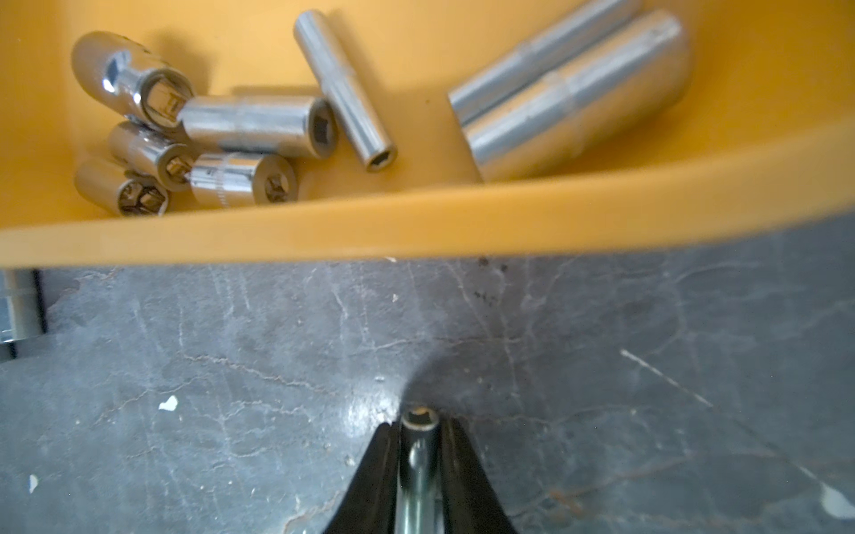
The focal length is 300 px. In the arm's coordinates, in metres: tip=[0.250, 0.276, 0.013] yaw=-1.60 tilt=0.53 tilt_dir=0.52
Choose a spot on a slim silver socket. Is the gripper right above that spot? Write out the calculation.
Slim silver socket: at (418, 434)
Where the gripper would land: (420, 436)
Error right in the picture ~ 0.003 m
Error up in the picture ~ 0.006 m
Picture right, in the arm's axes = (cos(yaw), sin(yaw)) = (cos(-1.60), sin(-1.60)) = (-0.029, -1.000)
Picture up, in the arm's axes = (-sin(yaw), cos(yaw)) = (1.000, -0.029)
Move = error right * picture right + error up * picture up = 0.003 * (-0.029, -1.000) + 0.006 * (1.000, -0.029) = (0.006, -0.003) m
Target = tip + move = (0.250, 0.276) + (0.006, -0.003) = (0.256, 0.273) m
Distance to move = sqrt(0.006**2 + (-0.003)**2) = 0.007 m
Lined up (within 0.02 m)? 0.007 < 0.02, so yes
